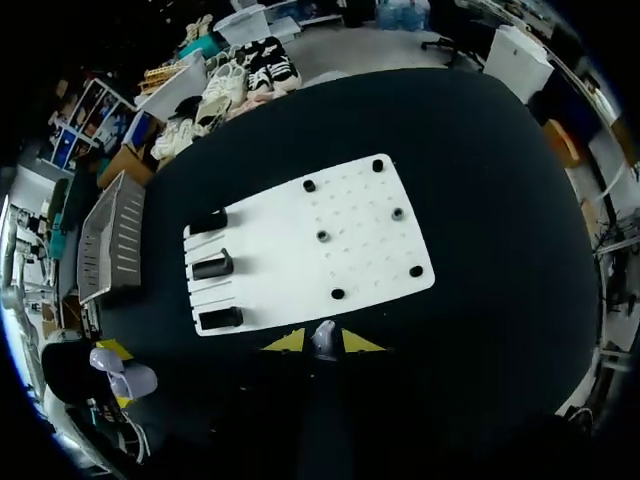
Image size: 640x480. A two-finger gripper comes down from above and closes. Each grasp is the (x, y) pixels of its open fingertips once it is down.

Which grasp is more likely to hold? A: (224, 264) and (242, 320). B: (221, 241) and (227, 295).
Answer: B

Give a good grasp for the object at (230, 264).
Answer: [[218, 251], [223, 286]]

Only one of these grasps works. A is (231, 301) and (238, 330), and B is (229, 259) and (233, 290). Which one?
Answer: A

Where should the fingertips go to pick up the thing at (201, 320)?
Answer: [[224, 299], [232, 334]]

